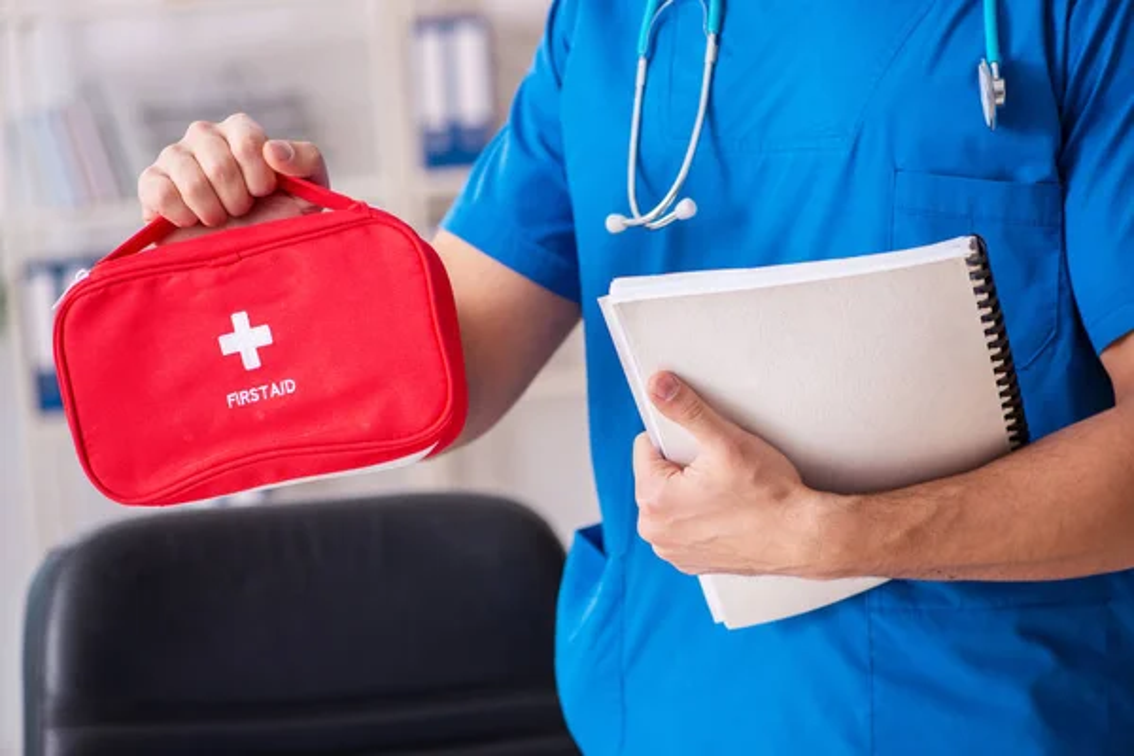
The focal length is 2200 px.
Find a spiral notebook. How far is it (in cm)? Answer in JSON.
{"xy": [830, 377], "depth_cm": 140.3}
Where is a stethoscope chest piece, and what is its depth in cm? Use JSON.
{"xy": [991, 91], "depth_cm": 143.0}
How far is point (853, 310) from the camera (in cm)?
138.8
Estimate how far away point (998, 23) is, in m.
1.467
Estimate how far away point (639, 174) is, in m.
1.586
